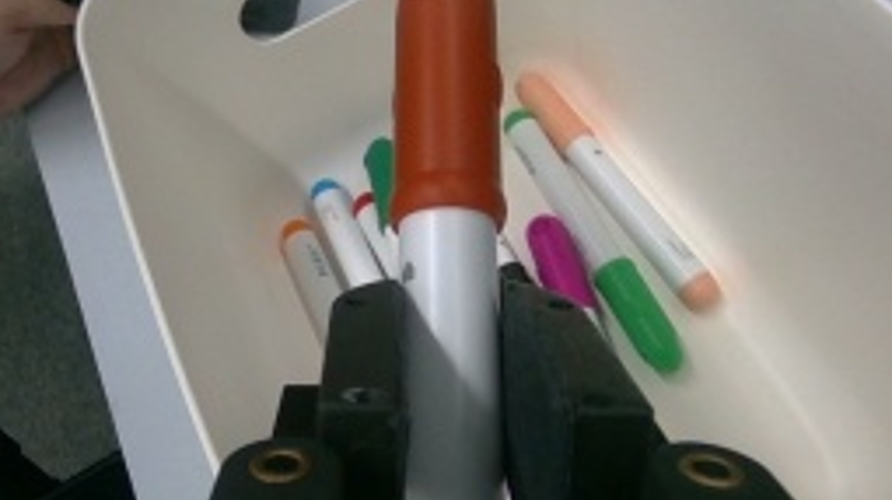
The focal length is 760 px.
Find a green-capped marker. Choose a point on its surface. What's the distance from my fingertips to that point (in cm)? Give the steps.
Where the fingertips would meet: pixel (434, 331), depth ≈ 11.2 cm
Green-capped marker: pixel (617, 281), depth ≈ 29.1 cm
Forward = object depth - fingertip depth = 29.1 - 11.2 = 17.9 cm
Right of the fingertips ≈ 8.4 cm
Down from the fingertips ≈ -0.9 cm
Distance = sqrt(forward^2 + right^2 + down^2) = sqrt(17.9^2 + 8.4^2 + (-0.9)^2) = 19.8 cm
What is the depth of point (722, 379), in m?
0.28
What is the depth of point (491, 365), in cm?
9.6
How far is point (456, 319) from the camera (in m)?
0.10
